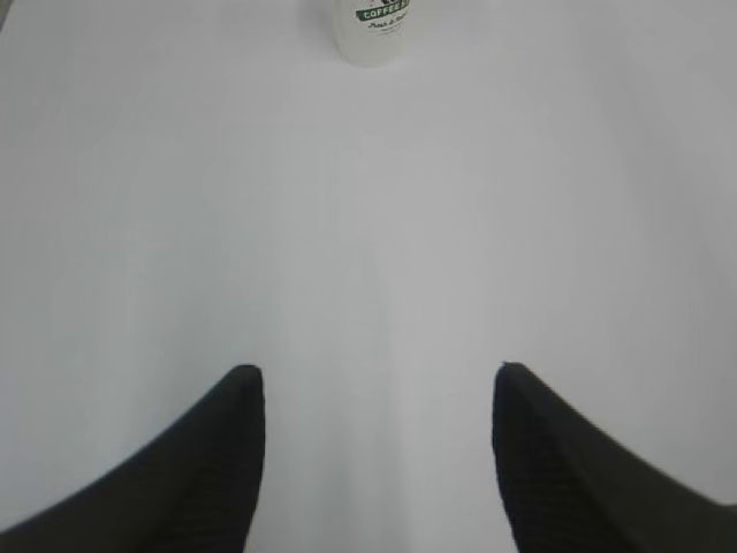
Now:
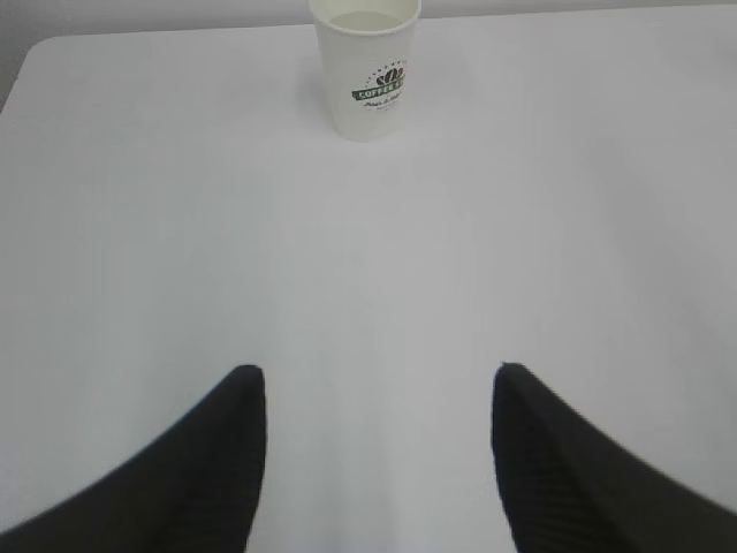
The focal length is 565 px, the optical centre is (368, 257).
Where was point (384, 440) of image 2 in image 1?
[389, 357]
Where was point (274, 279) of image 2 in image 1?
[280, 205]
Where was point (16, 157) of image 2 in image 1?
[17, 83]
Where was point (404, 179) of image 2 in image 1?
[410, 104]
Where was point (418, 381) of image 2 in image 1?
[422, 303]
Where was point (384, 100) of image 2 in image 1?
[389, 21]
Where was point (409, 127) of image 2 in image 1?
[415, 50]
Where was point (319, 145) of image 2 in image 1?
[323, 70]
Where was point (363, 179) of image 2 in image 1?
[368, 104]
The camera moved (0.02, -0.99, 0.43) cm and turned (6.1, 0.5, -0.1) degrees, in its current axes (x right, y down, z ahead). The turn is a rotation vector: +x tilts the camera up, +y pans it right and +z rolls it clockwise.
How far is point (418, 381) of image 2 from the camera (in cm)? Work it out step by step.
In image 1: (422, 303)
Lens distortion: small
Corrected for the turn = (422, 303) rotated by (-6.1, -0.5, 0.1) degrees = (418, 364)
Parallax in y = 364 − 381 = -17 px
Pixels from centre = 364 − 257 = 107 px
Depth = (focal length × move down − pixels from centre × move ahead) ÷ parallax = (565 × (-0.99) − 107 × 0.43) ÷ (-17) = (-559.35 − 46.01) ÷ (-17) = -605.36 ÷ (-17) = 35.6 cm
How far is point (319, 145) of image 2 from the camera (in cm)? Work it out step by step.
In image 1: (323, 70)
Lens distortion: small
Corrected for the turn = (323, 70) rotated by (-6.1, -0.5, 0.1) degrees = (320, 135)
Parallax in y = 135 − 145 = -10 px
Pixels from centre = 135 − 257 = -122 px
Depth = (focal length × move down − pixels from centre × move ahead) ÷ parallax = (565 × (-0.99) − (-122) × 0.43) ÷ (-10) = (-559.35 − (-52.46)) ÷ (-10) = -506.89 ÷ (-10) = 50.7 cm
